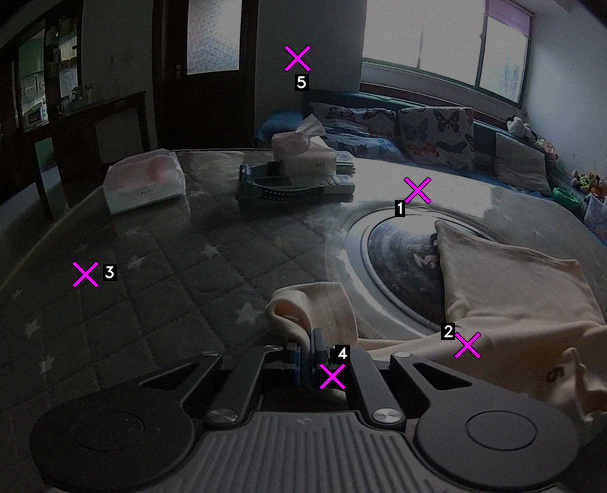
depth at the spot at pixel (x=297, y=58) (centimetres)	164.9
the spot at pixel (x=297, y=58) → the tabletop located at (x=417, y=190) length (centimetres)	183.6
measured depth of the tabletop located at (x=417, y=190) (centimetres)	47.2
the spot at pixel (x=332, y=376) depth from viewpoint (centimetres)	10.1
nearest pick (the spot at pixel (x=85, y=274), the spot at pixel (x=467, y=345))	spot at pixel (x=467, y=345)
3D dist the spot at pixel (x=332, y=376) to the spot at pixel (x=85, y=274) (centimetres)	29.8
